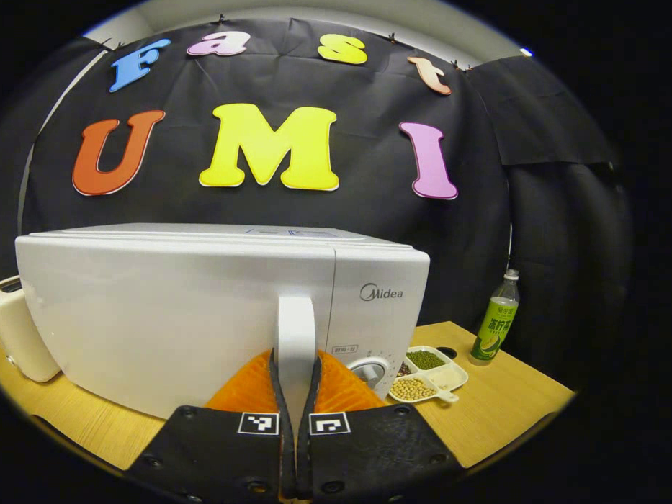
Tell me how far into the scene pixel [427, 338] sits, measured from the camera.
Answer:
0.457 m
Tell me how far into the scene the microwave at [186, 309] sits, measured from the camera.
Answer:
0.105 m
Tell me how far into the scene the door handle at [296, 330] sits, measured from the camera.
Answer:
0.105 m
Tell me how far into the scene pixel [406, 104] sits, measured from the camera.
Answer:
0.574 m
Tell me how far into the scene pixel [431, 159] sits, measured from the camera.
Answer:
0.578 m
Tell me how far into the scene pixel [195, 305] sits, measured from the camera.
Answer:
0.106 m
